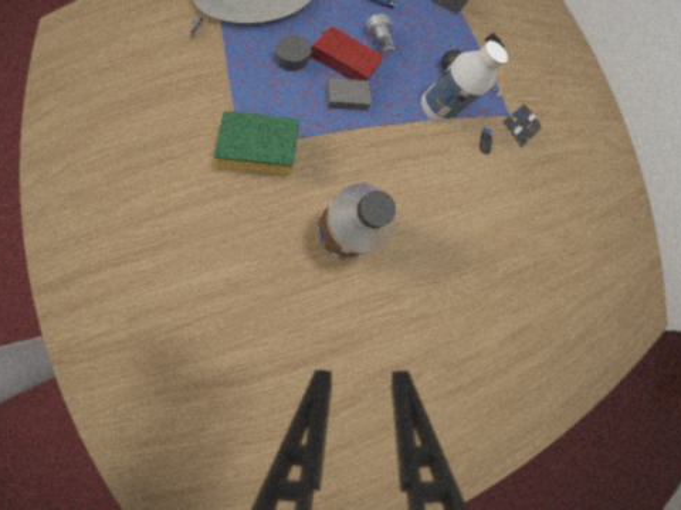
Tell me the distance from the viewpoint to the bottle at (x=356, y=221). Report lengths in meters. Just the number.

0.28

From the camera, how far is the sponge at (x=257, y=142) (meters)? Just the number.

0.34

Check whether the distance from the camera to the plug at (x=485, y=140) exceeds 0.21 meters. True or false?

true

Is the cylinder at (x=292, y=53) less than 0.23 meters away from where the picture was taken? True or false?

false

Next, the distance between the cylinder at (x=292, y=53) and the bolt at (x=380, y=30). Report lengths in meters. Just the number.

0.14

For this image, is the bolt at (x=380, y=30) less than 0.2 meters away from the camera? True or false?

false

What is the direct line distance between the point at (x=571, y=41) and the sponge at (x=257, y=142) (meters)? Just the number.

0.79

